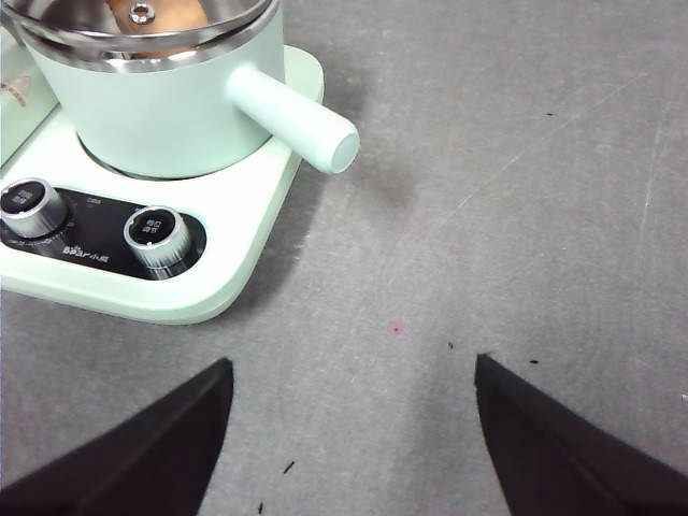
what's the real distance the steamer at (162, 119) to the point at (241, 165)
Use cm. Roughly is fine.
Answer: Approximately 6 cm.
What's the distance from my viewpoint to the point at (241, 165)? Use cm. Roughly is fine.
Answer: Approximately 34 cm.
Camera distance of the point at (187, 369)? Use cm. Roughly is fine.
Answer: It's about 31 cm away.
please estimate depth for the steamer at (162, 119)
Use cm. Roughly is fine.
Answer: Around 29 cm.
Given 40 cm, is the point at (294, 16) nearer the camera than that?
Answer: No
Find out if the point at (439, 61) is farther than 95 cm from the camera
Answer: No
